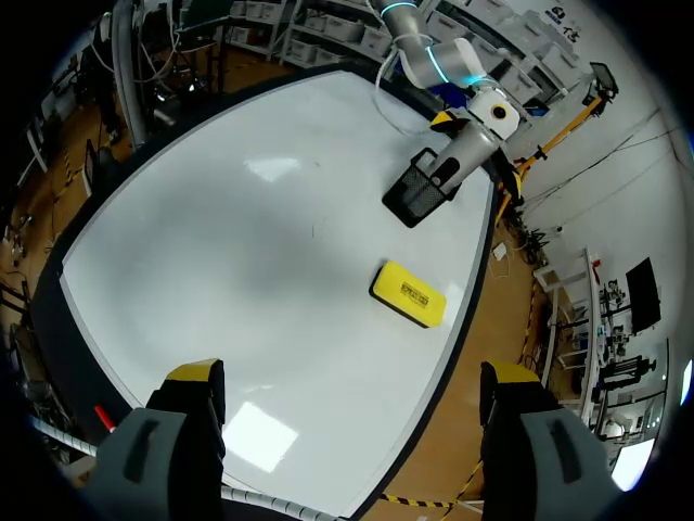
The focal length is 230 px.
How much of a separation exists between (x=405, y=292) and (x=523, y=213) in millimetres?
2738

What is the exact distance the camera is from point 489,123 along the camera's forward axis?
262 mm

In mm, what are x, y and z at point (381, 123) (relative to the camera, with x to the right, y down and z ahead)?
(67, -335, 461)

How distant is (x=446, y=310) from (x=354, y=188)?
9.70 inches

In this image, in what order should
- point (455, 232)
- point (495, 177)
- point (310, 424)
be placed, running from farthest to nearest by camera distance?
point (495, 177)
point (455, 232)
point (310, 424)

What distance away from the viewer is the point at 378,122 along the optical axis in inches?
18.11

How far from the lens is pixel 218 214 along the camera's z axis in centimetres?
26.3

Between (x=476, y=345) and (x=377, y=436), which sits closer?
(x=377, y=436)

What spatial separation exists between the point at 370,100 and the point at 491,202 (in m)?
0.426

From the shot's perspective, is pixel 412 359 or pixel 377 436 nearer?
pixel 377 436

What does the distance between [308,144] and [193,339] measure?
349 mm

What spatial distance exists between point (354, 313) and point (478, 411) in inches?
61.18

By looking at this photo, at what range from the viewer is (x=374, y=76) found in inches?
22.91

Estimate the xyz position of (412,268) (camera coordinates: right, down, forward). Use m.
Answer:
(0.092, 0.005, 0.342)

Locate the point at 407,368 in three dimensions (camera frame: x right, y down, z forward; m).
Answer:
(0.074, 0.140, 0.284)

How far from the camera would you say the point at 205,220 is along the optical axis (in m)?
0.254

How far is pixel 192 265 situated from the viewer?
0.757 feet

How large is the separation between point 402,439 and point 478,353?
138.4 cm

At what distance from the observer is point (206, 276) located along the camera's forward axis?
0.234m

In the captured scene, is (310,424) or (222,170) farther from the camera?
(222,170)

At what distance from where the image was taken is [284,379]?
22.9 centimetres

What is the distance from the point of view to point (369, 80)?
0.549 metres

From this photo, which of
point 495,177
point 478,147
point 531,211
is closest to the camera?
point 478,147
